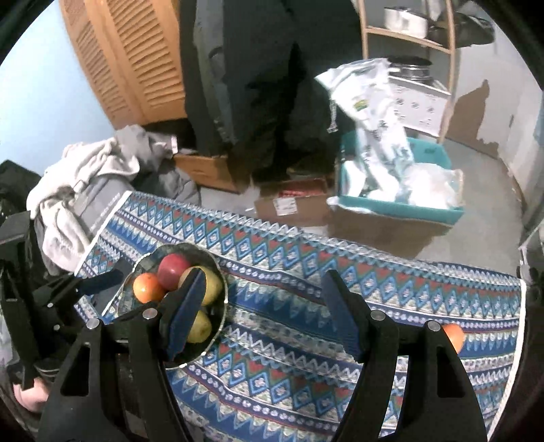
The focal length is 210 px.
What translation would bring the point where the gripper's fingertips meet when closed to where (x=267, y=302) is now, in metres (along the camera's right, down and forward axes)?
(0.005, 0.088, 0.170)

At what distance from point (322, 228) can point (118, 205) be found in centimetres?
72.5

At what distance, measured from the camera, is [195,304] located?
0.094 meters

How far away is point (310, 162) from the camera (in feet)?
2.783

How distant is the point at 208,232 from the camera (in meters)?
0.428

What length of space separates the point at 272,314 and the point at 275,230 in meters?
0.158

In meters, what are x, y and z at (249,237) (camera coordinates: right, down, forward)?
(-0.027, 0.033, 0.399)

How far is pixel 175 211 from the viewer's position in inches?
18.61

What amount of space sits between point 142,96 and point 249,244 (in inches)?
30.92

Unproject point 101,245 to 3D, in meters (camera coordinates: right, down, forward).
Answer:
(-0.465, 0.075, 0.470)

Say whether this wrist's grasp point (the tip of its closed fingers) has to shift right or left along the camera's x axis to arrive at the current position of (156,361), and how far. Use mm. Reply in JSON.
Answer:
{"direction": "left", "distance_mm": 36}

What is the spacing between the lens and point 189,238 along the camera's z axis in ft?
1.440

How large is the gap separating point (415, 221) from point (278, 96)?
453 millimetres

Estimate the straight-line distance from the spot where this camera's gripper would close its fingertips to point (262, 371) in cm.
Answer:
21.5

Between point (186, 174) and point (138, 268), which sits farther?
point (186, 174)

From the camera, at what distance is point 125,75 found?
57.4 centimetres

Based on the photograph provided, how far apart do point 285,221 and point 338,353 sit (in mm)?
558

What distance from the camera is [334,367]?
0.243 m

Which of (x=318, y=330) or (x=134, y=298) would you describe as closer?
(x=318, y=330)

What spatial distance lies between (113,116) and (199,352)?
3.976 ft

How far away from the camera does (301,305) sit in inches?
11.78

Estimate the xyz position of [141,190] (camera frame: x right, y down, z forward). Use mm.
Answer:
(-524, -128, 788)

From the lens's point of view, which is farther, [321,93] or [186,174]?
[186,174]

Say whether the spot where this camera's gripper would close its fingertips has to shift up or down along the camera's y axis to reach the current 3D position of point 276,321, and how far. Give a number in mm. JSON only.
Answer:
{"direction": "down", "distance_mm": 114}

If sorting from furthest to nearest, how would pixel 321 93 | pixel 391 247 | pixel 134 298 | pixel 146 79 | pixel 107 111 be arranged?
pixel 107 111 > pixel 146 79 > pixel 391 247 > pixel 321 93 > pixel 134 298

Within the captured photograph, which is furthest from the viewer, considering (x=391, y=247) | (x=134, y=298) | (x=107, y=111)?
(x=107, y=111)

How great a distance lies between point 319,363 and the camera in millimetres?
250
